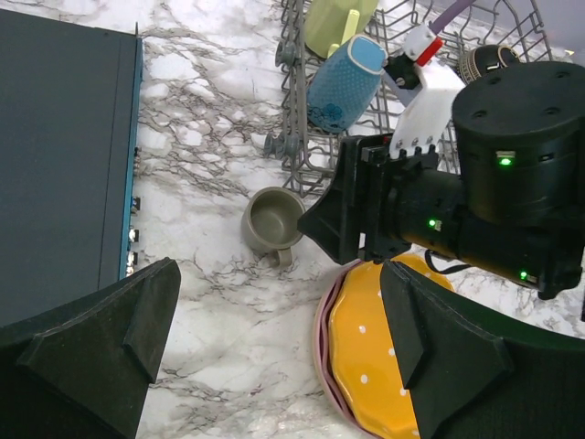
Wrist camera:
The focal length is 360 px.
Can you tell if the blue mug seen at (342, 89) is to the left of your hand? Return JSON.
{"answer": false}
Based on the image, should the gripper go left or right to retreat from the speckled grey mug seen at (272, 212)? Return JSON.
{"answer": "right"}
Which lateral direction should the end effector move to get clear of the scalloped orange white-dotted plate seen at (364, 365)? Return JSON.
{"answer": "left"}
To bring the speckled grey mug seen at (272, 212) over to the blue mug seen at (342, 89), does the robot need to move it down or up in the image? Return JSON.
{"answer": "up"}
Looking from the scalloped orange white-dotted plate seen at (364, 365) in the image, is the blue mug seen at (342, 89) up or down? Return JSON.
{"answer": "up"}
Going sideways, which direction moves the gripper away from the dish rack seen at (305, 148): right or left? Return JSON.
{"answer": "left"}
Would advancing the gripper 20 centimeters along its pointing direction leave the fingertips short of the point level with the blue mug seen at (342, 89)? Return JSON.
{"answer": true}
